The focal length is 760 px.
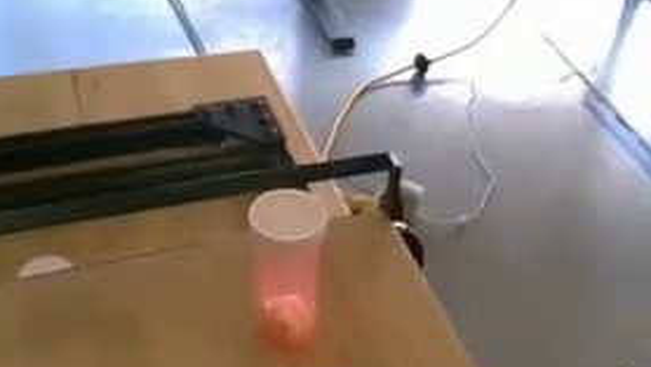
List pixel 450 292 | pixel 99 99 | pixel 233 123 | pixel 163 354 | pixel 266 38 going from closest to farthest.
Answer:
pixel 163 354, pixel 233 123, pixel 99 99, pixel 450 292, pixel 266 38

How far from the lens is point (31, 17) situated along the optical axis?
248.8 centimetres

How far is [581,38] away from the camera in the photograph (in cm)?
263.0

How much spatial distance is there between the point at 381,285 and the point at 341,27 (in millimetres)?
2255

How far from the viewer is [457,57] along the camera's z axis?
8.136 ft

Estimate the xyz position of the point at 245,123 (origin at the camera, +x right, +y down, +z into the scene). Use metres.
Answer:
(-0.060, -0.046, 0.629)

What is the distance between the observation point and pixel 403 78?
2.360m

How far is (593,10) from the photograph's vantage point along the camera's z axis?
9.157 ft

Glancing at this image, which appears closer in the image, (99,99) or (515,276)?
(99,99)

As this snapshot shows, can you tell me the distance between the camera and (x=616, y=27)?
106.62 inches

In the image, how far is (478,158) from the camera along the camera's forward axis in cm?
206.8

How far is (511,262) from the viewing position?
5.784 ft

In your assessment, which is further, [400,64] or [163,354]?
[400,64]

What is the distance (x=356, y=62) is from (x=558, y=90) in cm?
63.5

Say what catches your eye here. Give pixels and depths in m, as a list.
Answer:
- red bottle (283,262): 0.273 m

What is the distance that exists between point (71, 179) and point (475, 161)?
62.60 inches

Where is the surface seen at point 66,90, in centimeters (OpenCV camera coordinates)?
(-21.1, -7.5, 68.7)

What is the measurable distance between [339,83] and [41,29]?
35.09 inches
